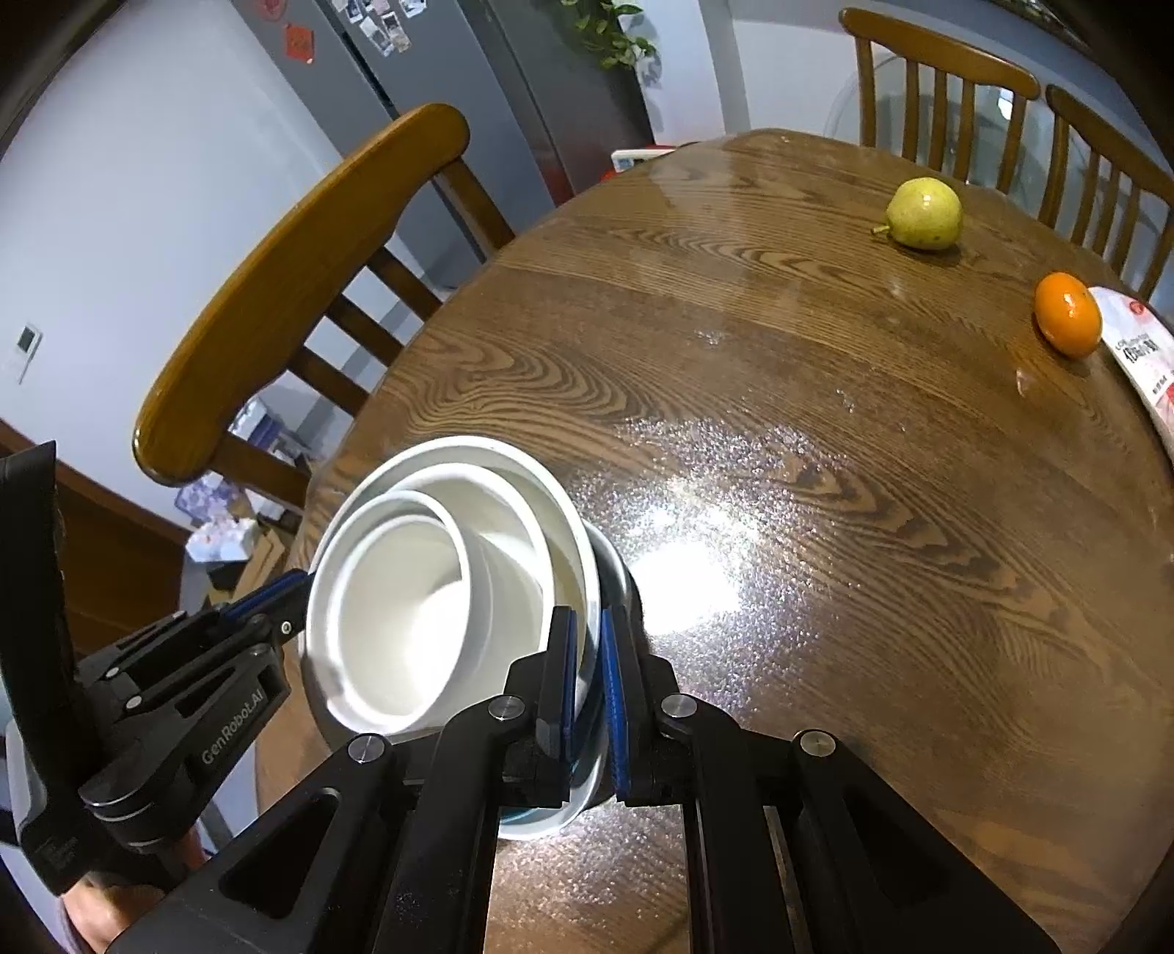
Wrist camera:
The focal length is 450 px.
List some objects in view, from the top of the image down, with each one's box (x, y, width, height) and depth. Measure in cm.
- wooden chair: [133, 103, 381, 406]; 28.4 cm
- white bowl: [319, 435, 281, 280]; 13.5 cm
- white bowl: [391, 463, 164, 258]; 14.9 cm
- white bowl: [304, 491, 188, 245]; 16.8 cm
- white plastic packet: [186, 517, 74, 47]; 111.1 cm

